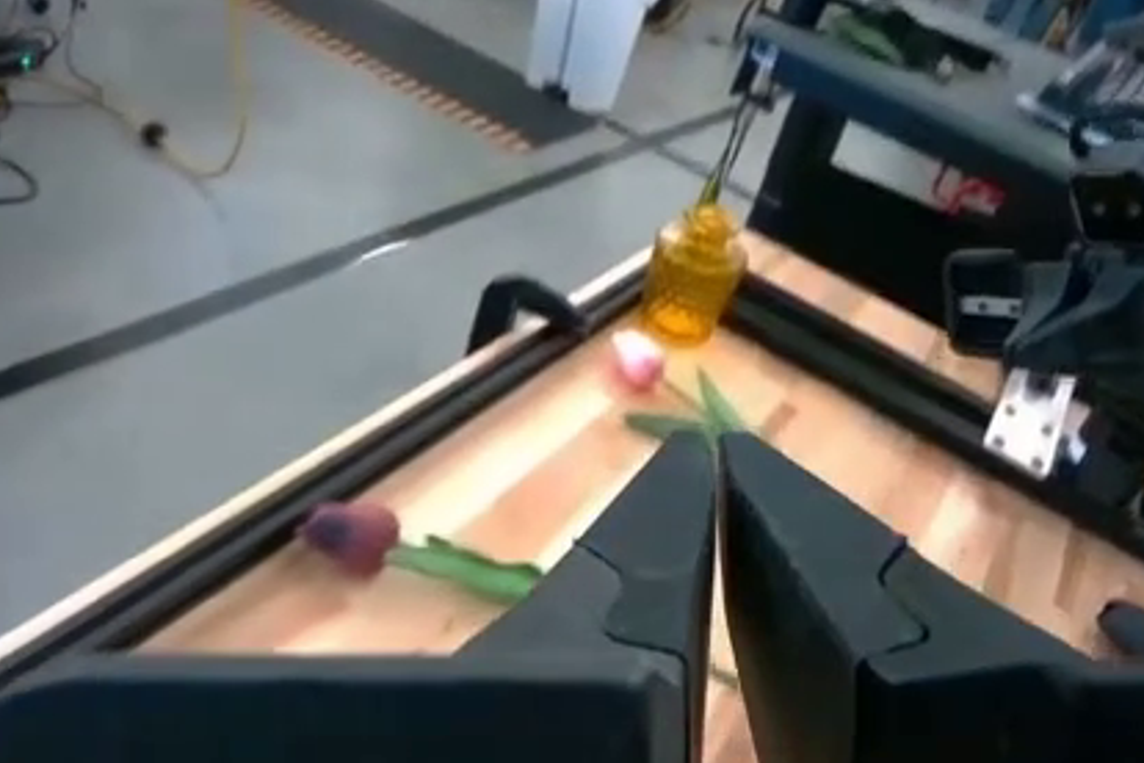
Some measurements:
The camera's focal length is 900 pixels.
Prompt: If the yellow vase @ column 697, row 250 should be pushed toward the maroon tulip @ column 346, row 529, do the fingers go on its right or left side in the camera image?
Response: right

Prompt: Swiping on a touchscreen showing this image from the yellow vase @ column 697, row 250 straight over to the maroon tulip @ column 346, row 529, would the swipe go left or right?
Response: left

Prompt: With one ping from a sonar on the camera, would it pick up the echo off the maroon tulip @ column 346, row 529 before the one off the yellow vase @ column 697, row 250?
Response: yes

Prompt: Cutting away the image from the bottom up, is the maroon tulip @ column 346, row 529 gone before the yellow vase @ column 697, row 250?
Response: yes

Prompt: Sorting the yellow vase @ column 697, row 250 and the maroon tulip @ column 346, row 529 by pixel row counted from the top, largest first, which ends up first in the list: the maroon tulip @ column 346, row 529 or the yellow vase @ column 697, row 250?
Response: the maroon tulip

